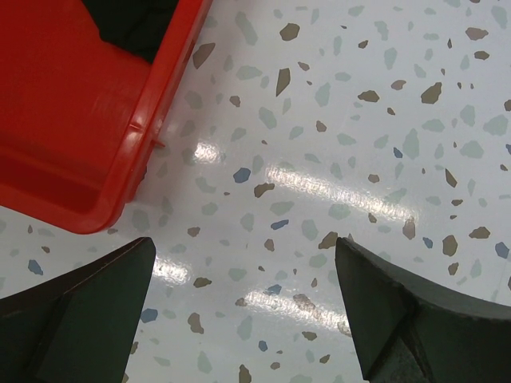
From this vantage point, how far off is the cloth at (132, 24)? Roughly is fine. Say it as you would aloud.
twenty-four centimetres
From this vantage point, how far off is the red tray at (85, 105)? Roughly is fine. Say it as you would aloud.
twenty-six centimetres
Would a move to the left bring the gripper in line with the red tray? (Y/N)
Y
The cloth, left of the hand or right of it?
left
